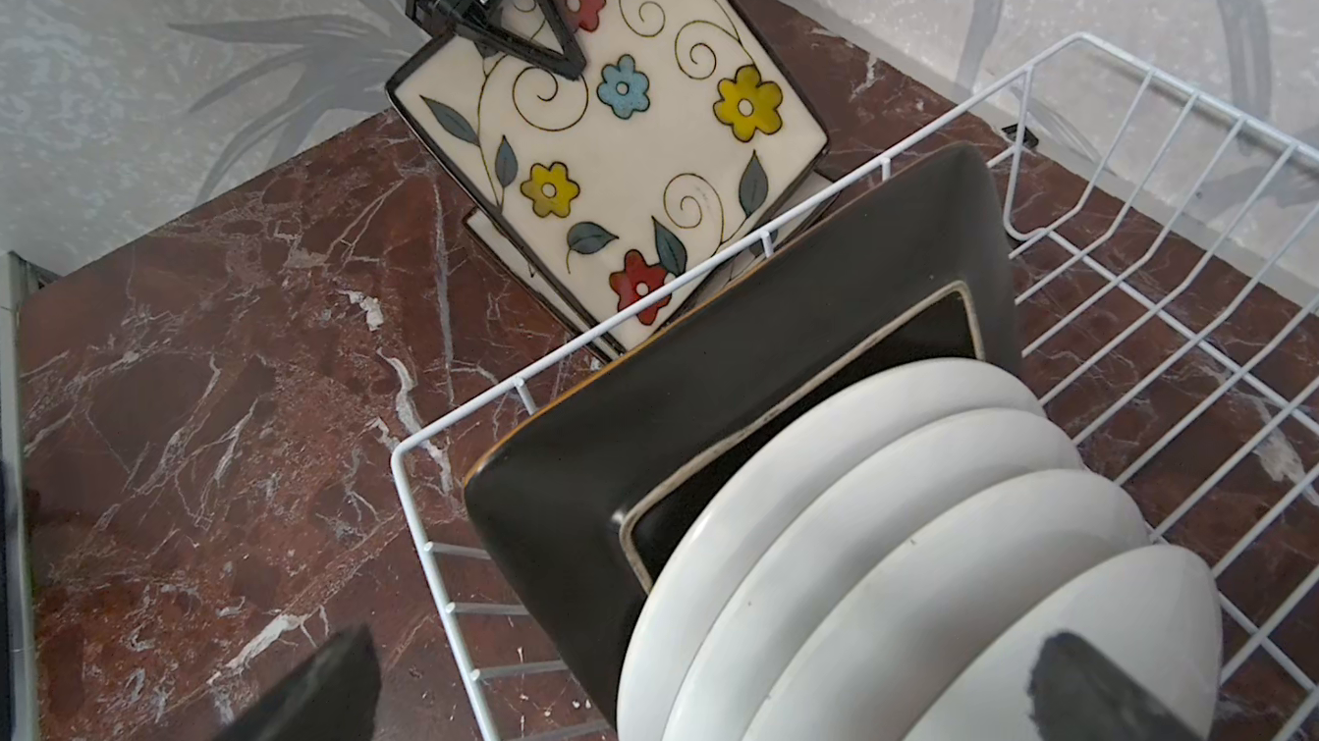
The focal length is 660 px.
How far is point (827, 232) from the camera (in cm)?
21.0
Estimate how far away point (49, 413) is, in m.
0.47
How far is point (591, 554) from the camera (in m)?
0.19
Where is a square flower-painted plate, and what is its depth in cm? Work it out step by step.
Position in the image: (632, 165)
Endpoints: (487, 213), (742, 14)
Apparent size = √((742 − 487)² + (213 − 14)²) = 323 px
Real size ≈ 21.4 cm
Distance = focal length × real size / apparent size = 660 × 21.4 / 323 = 43.7 cm
